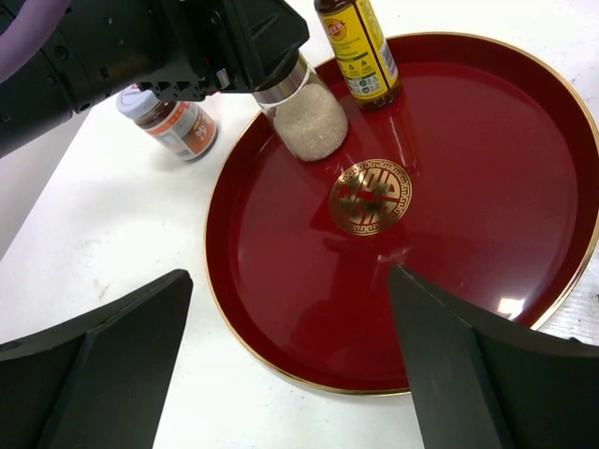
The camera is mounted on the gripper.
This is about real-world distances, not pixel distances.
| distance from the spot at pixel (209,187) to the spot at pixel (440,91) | 250 mm. |
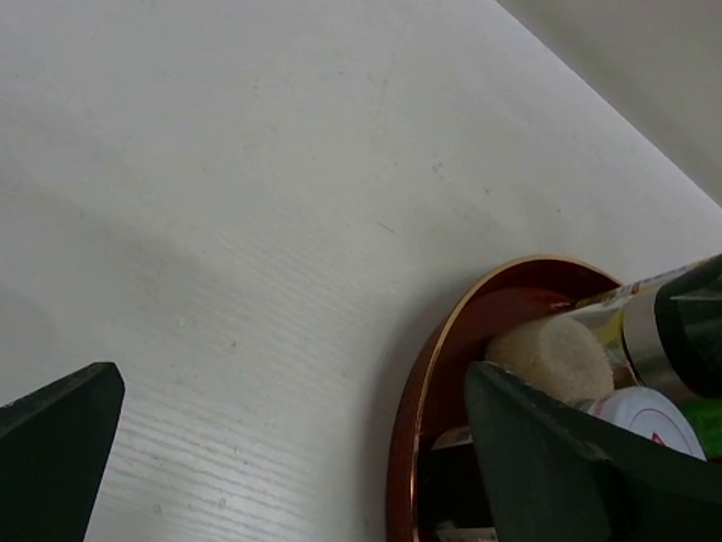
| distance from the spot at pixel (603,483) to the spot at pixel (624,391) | 145 mm. |
